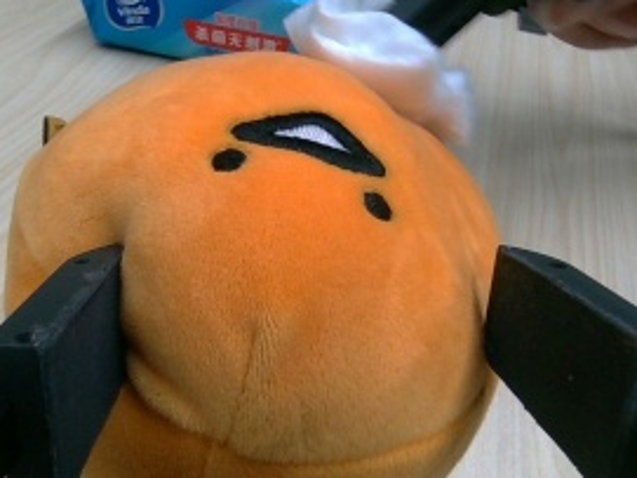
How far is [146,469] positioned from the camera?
0.079 meters

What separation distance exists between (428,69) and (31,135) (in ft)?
0.650

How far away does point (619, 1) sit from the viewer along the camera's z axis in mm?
178

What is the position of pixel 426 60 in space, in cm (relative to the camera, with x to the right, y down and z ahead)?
(2.7, -4.5, 13.3)

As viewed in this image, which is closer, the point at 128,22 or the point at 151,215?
the point at 151,215

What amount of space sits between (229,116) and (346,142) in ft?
0.072

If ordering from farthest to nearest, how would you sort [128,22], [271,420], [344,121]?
[128,22]
[344,121]
[271,420]

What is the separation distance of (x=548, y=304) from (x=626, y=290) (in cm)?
17.1

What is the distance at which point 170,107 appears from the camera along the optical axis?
93 mm

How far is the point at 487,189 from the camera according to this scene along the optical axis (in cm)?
26.1

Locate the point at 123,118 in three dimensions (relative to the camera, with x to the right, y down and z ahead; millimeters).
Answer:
(-37, -23, 94)

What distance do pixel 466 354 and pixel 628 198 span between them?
0.747 feet

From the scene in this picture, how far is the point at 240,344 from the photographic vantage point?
0.073 m

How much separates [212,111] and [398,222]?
39mm

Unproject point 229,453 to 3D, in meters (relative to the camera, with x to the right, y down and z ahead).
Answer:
(-0.013, 0.032, 0.075)

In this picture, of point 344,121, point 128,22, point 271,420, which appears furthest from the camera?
point 128,22

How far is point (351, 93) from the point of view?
0.333ft

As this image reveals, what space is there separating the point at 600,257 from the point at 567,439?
0.596 feet

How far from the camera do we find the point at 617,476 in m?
0.073

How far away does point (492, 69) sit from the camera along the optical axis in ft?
1.176

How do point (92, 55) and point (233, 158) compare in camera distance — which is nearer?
point (233, 158)

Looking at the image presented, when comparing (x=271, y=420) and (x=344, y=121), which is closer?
(x=271, y=420)

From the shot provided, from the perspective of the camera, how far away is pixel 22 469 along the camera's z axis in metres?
0.061
